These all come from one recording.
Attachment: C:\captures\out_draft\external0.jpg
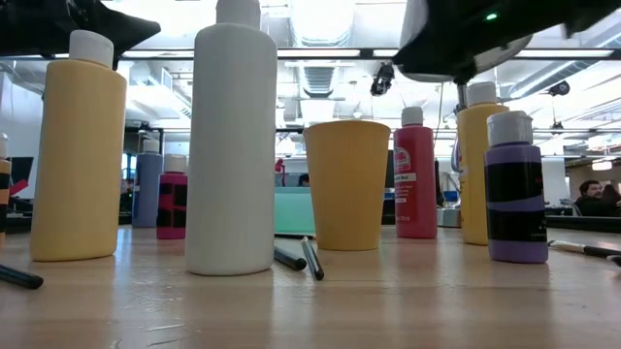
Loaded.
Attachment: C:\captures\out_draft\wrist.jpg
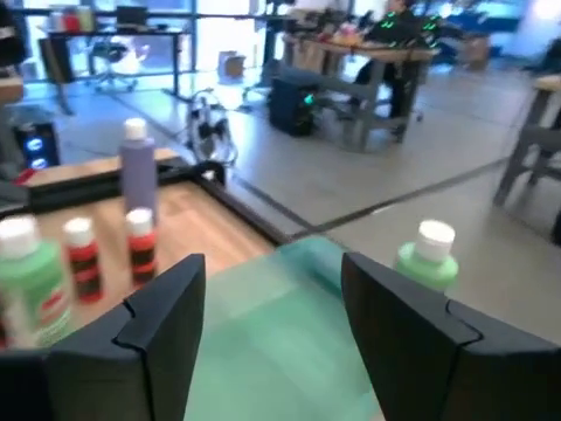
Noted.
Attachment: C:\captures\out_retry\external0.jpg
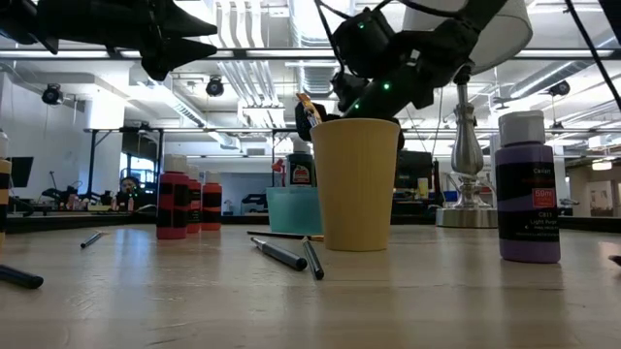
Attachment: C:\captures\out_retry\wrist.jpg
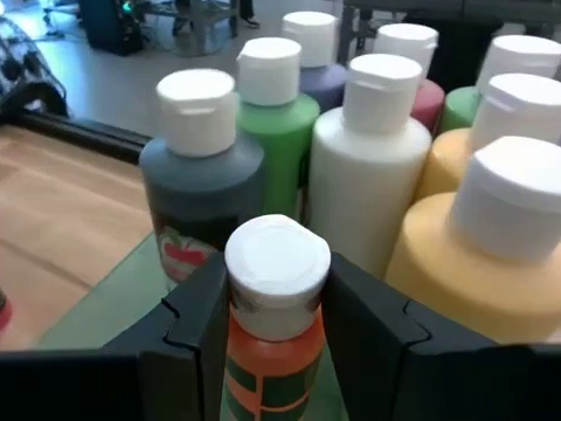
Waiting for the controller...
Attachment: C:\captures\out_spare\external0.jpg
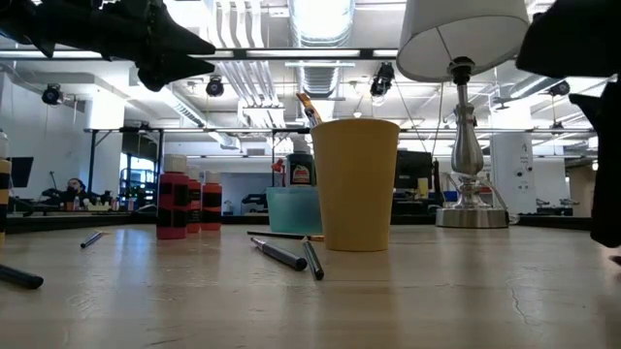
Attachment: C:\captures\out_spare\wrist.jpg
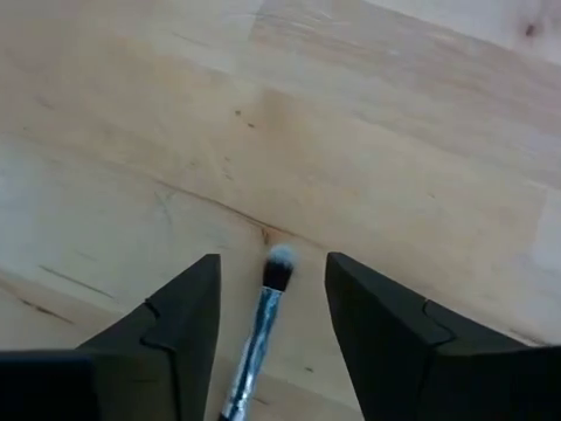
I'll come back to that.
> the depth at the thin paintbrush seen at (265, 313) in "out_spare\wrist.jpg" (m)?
Approximately 0.12 m
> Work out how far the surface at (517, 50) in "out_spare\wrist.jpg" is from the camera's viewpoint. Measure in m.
Approximately 0.14 m
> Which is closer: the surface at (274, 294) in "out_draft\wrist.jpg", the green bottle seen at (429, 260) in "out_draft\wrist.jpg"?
The green bottle seen at (429, 260) in "out_draft\wrist.jpg"
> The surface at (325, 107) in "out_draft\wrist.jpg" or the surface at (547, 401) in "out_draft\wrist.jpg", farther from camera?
The surface at (325, 107) in "out_draft\wrist.jpg"
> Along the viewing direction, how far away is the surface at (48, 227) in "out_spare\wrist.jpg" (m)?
Approximately 0.12 m
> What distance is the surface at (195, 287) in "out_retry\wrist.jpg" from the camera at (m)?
Approximately 0.08 m
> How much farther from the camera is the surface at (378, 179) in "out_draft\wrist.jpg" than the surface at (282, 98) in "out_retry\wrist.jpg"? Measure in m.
2.77 m
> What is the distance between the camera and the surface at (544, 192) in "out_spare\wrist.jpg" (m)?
Approximately 0.13 m
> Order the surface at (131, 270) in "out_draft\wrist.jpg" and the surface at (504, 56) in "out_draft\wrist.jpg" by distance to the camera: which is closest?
The surface at (131, 270) in "out_draft\wrist.jpg"
